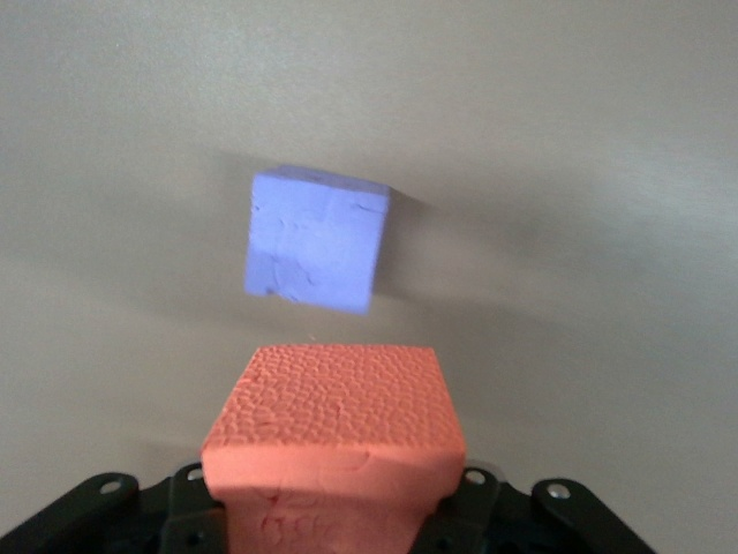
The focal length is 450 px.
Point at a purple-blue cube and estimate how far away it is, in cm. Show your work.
Position in the image: (314, 238)
Endpoints: (249, 225), (378, 249)
Size in pixels = √((378 - 249)² + (249 - 225)²) = 131 px
Actual size ≈ 6.1 cm
Distance = focal length · actual size / size in pixels = 450 · 6.1 / 131 = 21.0 cm
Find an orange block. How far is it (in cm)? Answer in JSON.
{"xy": [334, 428], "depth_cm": 10.2}
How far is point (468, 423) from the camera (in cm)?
30.2
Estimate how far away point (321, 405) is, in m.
0.11
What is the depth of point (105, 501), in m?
0.10
